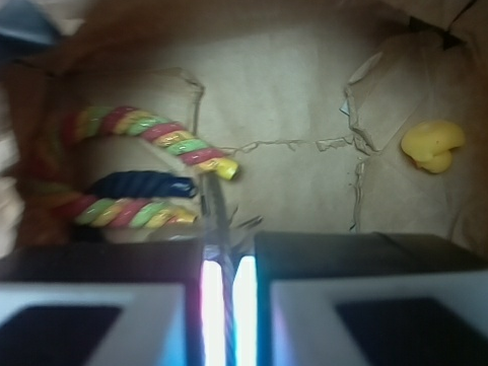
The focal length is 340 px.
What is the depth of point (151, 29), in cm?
21.4
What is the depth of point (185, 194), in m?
0.207
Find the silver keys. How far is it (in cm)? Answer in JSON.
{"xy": [218, 202], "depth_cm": 21.5}
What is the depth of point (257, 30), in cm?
21.5
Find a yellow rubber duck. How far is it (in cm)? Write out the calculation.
Pixel: (433, 145)
Edge pixels: (410, 128), (452, 155)
Span in the image = sqrt((452 - 410)^2 + (155 - 128)^2) = 50 px
Actual span: about 2.8 cm
Depth = focal length * actual span / span in the image = 340 * 2.8 / 50 = 19.0 cm
